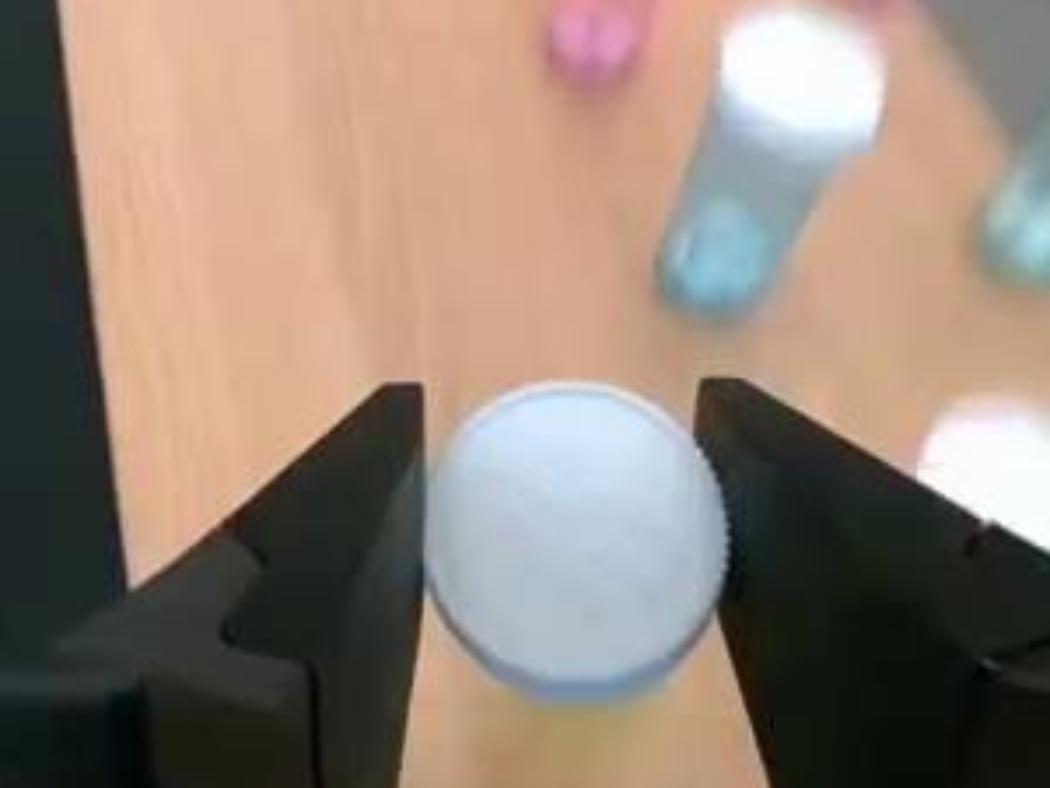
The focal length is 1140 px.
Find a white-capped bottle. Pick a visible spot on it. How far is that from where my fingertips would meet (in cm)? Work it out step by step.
Where the fingertips would meet: pixel (555, 424), depth ~ 10.9 cm
White-capped bottle: pixel (572, 520), depth ~ 9.6 cm
Ahead = object depth - fingertip depth = 9.6 - 10.9 = -1.3 cm
Right of the fingertips ~ 0.0 cm
Down from the fingertips ~ 0.6 cm
Straight-line distance = sqrt(ahead**2 + right**2 + down**2) = sqrt((-1.3)**2 + 0.0**2 + 0.6**2) = 1.4 cm
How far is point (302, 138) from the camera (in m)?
0.239
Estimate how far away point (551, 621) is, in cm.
9.2
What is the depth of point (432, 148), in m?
0.240
